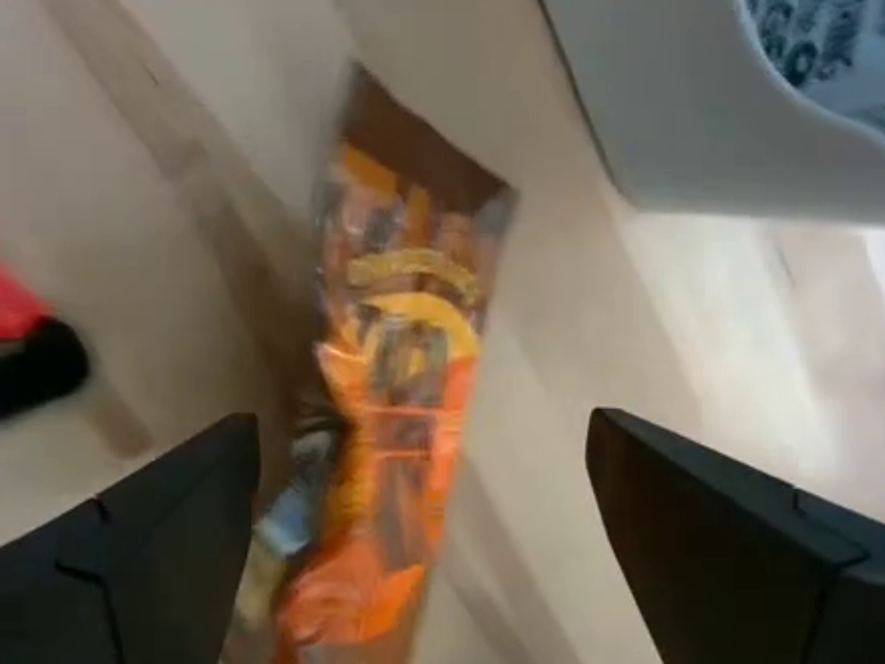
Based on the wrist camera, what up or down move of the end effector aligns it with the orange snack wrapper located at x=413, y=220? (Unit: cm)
Shift 3.1 centimeters up to line up.
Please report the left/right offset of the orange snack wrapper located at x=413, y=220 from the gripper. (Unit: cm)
It comes to 0.3 centimeters to the left.
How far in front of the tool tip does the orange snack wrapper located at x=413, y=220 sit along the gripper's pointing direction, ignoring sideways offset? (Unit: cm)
It's 3.6 centimeters.
